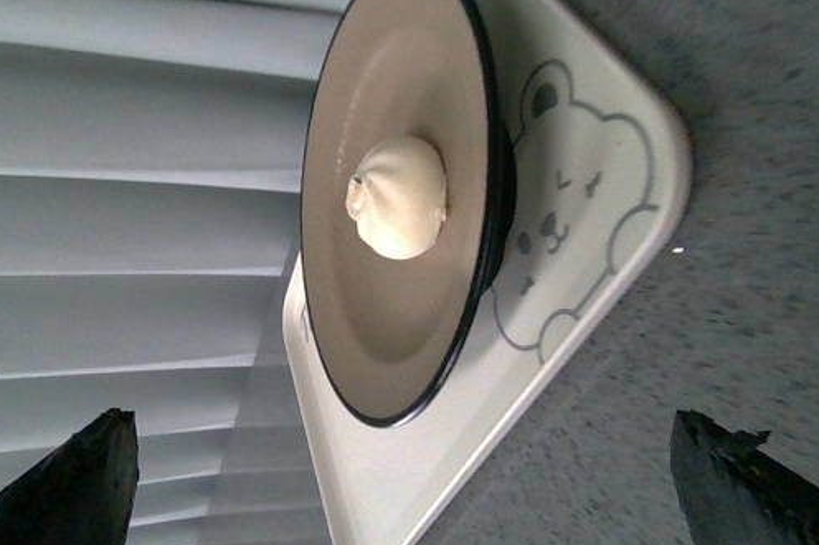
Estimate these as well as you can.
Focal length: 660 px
Question: Given the plate @ (365, 322), is the bun down or up from it in the picture?
Answer: Up.

Question: In screen terms, is the tray @ (359, 522) up or down from the plate @ (365, 322)?
Answer: Down.

Question: is the bun on the left of the claw?
Answer: No.

Question: If the tray @ (359, 522) is the reference, is the bun farther from the camera or closer?
Answer: Closer.

